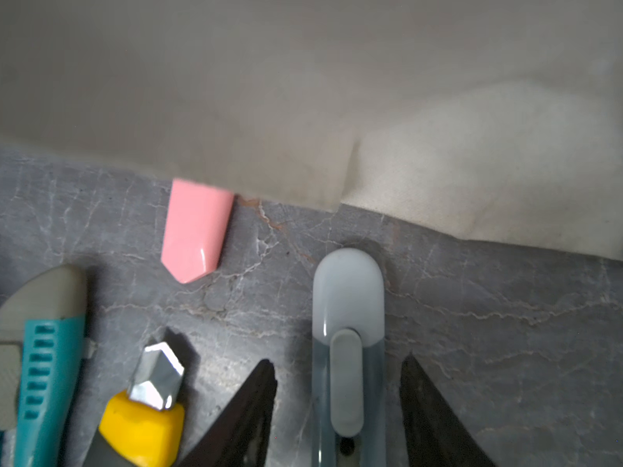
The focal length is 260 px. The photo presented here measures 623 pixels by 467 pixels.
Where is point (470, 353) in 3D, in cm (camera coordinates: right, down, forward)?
(6.4, 4.5, 10.2)

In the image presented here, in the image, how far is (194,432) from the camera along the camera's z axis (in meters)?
0.12

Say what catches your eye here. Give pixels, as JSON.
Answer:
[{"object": "pale grey-blue art knife", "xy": [347, 306]}, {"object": "pouch", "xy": [479, 161]}]

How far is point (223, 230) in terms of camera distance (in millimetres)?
115

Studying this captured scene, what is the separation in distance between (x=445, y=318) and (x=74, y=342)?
152 millimetres

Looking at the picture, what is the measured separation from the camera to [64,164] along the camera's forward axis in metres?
0.14

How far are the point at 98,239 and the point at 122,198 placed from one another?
0.02 meters

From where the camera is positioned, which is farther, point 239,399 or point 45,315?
point 45,315

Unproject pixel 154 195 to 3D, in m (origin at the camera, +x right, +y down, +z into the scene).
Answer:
(-0.072, -0.016, 0.128)

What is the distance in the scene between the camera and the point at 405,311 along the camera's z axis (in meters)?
0.11

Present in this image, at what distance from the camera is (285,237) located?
4.61 inches

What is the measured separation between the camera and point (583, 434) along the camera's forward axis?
94 mm

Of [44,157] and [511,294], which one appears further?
[44,157]

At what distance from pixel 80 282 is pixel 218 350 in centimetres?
6.4

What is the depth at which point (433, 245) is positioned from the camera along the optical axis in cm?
10.7

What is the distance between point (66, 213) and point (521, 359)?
0.683ft

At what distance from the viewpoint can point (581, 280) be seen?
0.323 ft

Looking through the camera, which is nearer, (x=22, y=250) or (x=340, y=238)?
(x=340, y=238)
